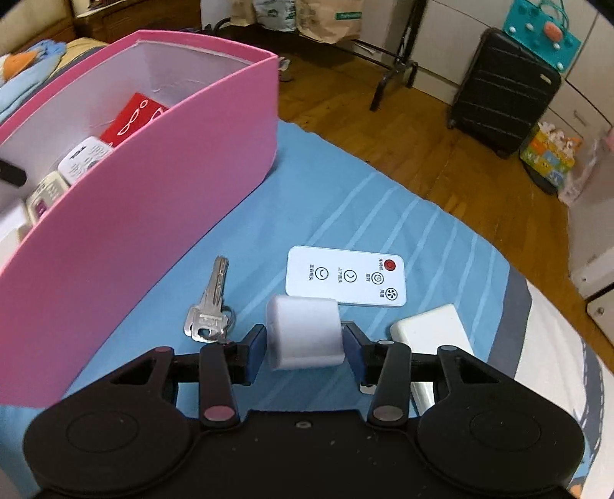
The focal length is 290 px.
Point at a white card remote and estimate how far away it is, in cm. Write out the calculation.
Pixel: (352, 278)
Endpoints: (286, 271), (405, 282)
Apparent size = √((405 - 286)² + (282 - 271)²) = 120 px
Real size ≈ 8.5 cm
Distance from the camera = focal length × real size / apparent size = 290 × 8.5 / 120 = 20.5 cm
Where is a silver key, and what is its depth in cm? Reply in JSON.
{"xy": [207, 324], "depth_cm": 17.3}
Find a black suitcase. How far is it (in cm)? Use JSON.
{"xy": [508, 87], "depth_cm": 73.0}
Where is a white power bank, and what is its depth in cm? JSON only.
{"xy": [425, 331], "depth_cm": 16.8}
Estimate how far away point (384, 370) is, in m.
0.077
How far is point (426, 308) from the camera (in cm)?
18.9
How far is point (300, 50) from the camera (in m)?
1.219
